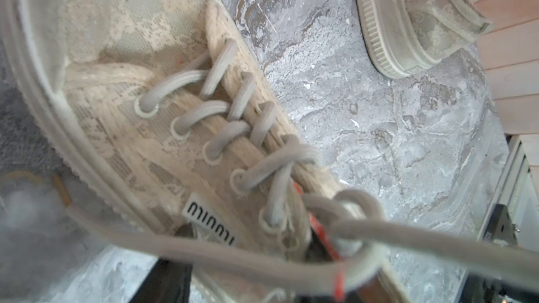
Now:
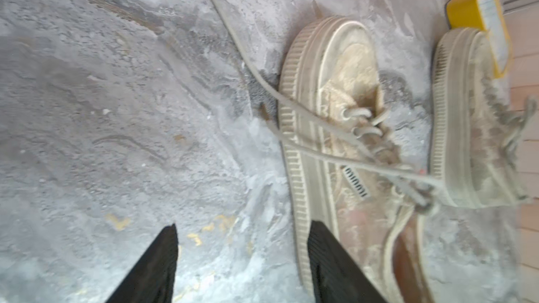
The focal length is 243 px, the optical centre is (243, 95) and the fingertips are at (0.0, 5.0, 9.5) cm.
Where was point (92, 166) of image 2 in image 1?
out of view
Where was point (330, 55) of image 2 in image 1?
[34, 7]
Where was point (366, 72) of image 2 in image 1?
out of view
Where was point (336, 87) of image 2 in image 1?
[101, 64]
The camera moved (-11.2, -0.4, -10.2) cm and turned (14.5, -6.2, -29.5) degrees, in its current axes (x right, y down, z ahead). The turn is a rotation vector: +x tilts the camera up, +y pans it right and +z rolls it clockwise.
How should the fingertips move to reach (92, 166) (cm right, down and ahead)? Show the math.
Same point in image 1: out of view, so can't triangulate
Depth ≈ 15.1 cm
Right of the camera ≈ -9.4 cm
Down from the camera ≈ 4.1 cm
From the fingertips = (right, down, depth) - fingertips = (-9.4, 4.1, 15.1) - (0.0, 5.0, 9.5) = (-9.4, -0.9, 5.6) cm
Between the fingers? no
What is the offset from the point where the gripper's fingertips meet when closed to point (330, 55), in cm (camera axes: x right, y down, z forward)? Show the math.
Same point in image 1: (34, 7)
Lens distortion: small
With the camera's turn undone = (34, 7) rotated by (-14.5, 6.2, 29.5) degrees = (135, 4)
Disparity in x = 135 - 330 = -195 px
Pixels from centre = 135 - 243 = -108 px
Depth = (focal length * move right - pixels from centre * move ahead) / disparity = (243 * (-11.2) - (-108) * (-10.2)) / (-195) = (-2721.6 - 1101.6) / (-195) = -3823.2 / (-195) = 19.6 cm
Right of the camera ≈ 7.0 cm
Down from the camera ≈ -3.0 cm
From the fingertips = (right, down, depth) - fingertips = (7.0, -3.0, 19.6) - (0.0, 5.0, 9.5) = (7.0, -8.0, 10.1) cm
Between the fingers? no
